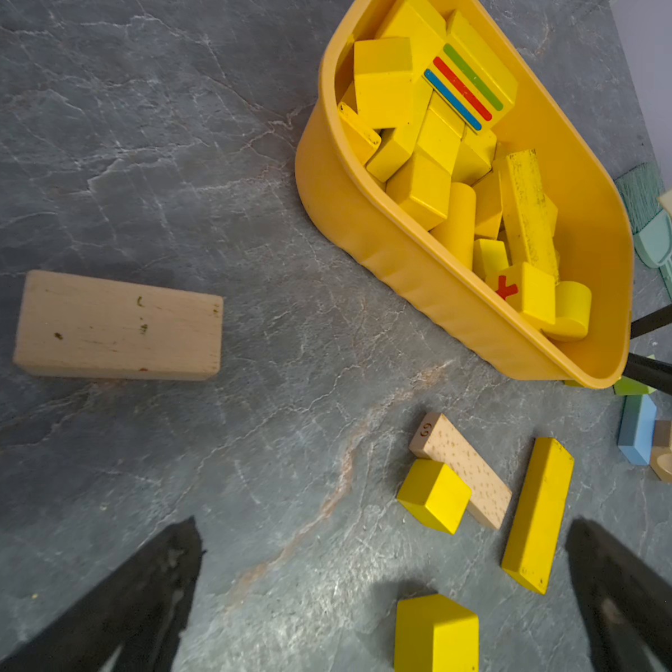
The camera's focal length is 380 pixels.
Prompt: Quick one: tapping the small yellow block at 541,505 to move it farther from the yellow cube at 437,633. right or left side, as seen in the image?
a: right b: left
Response: b

Prompt: If this image were shown on a transparent display and viewed from its front, is the small yellow block at 541,505 to the left or right of the yellow cube at 437,633?
a: left b: right
Response: b

